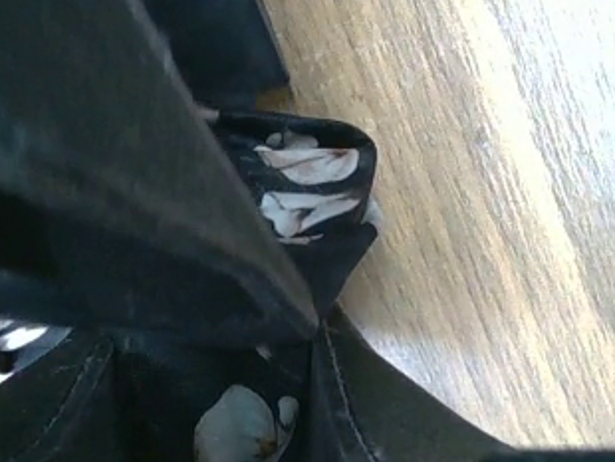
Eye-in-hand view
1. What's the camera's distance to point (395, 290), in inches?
6 in.
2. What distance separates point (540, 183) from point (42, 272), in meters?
0.11 m.
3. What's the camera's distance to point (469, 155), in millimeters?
147 mm.
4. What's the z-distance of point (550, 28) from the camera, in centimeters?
14 cm.
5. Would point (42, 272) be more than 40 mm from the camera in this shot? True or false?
True.
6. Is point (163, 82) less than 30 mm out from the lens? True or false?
False.
